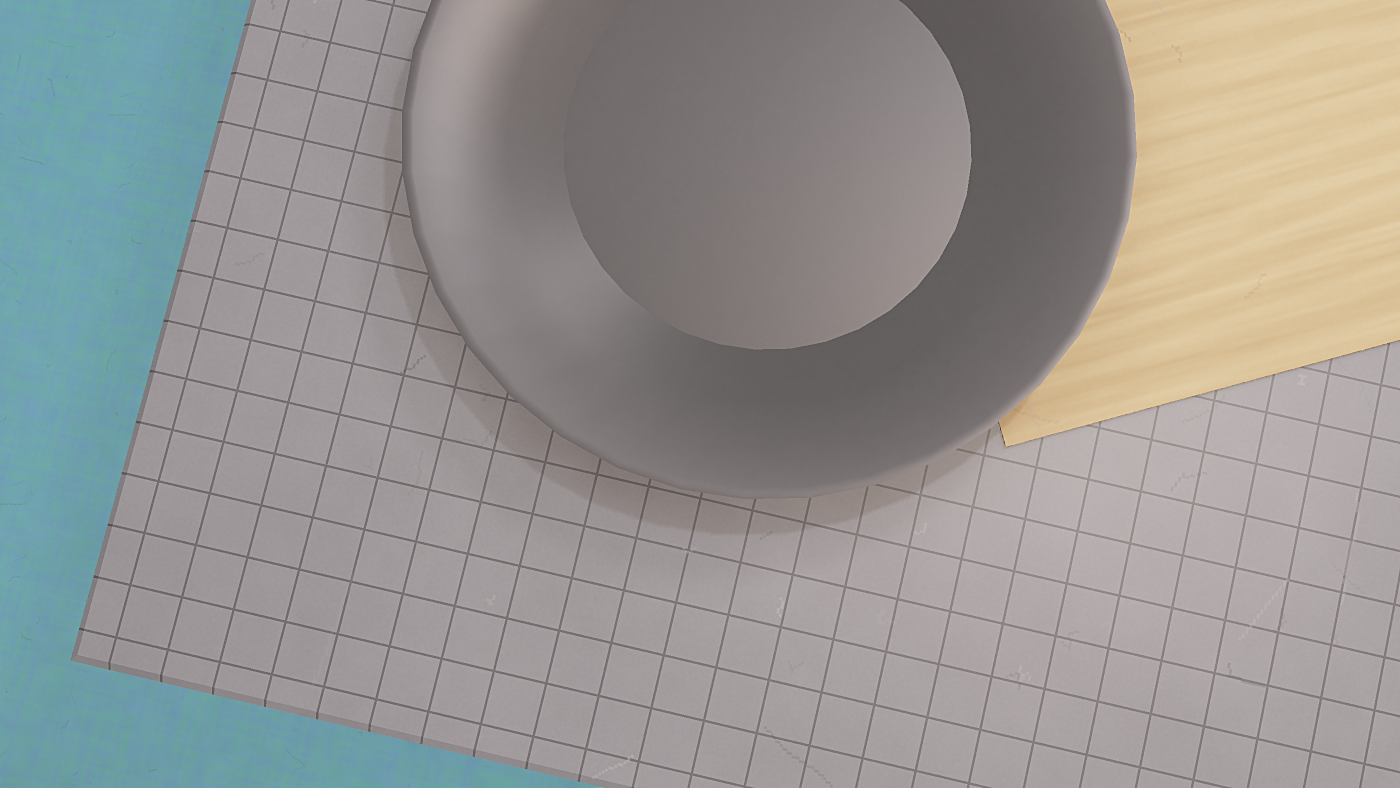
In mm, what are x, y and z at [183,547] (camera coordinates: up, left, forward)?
(-41, 139, 598)

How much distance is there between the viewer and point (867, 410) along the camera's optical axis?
23.11 inches

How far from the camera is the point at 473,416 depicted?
0.602 meters

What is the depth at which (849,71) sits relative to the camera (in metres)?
0.610

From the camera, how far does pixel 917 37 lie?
0.611m

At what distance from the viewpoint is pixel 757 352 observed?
598 mm

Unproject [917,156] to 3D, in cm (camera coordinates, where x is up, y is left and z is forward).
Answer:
(6.5, -6.0, 60.6)

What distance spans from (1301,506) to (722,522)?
0.512 feet

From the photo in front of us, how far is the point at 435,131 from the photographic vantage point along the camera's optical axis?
0.595 metres

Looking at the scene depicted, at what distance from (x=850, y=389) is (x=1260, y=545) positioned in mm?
118

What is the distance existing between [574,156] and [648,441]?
0.276 feet

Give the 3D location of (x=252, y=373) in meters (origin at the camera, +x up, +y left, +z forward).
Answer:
(0.006, 0.122, 0.605)

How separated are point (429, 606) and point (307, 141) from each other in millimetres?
134

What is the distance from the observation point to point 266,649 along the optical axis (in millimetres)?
593

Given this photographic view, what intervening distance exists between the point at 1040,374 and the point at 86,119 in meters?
1.020

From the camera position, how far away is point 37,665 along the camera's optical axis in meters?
1.405

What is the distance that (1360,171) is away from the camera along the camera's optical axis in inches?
23.98

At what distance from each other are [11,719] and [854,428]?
964 mm
